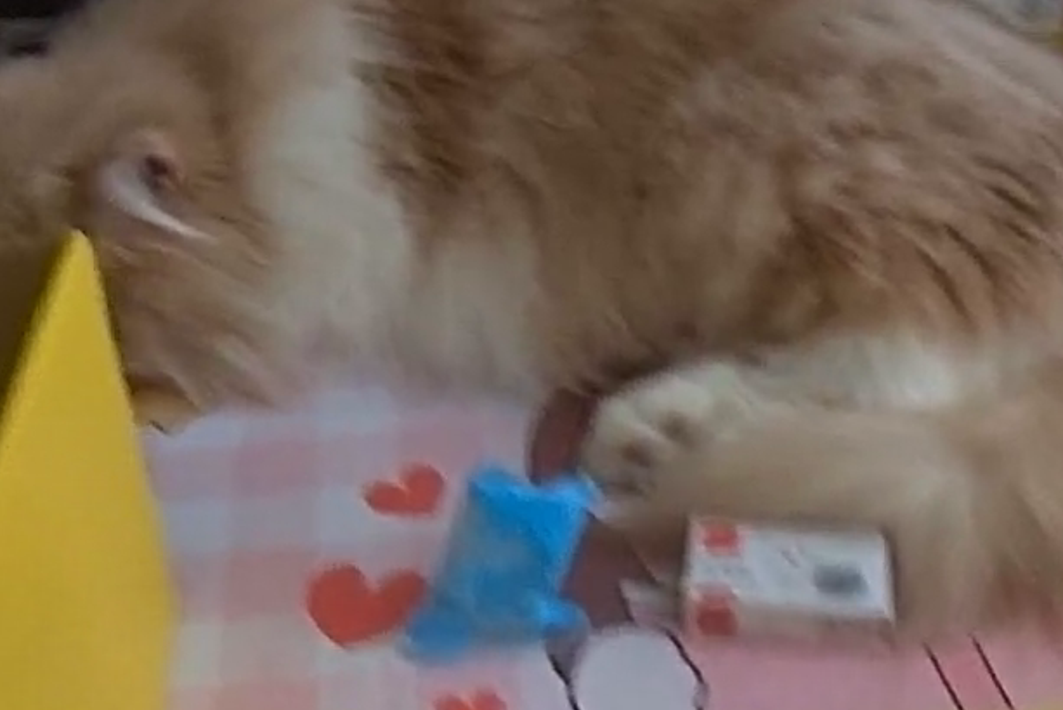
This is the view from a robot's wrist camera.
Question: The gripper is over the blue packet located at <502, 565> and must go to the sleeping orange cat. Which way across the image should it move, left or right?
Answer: right

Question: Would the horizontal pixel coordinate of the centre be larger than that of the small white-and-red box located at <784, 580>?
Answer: no

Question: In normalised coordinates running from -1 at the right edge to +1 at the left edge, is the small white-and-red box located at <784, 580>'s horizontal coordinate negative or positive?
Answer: negative

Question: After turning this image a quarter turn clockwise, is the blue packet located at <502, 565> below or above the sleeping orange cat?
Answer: above

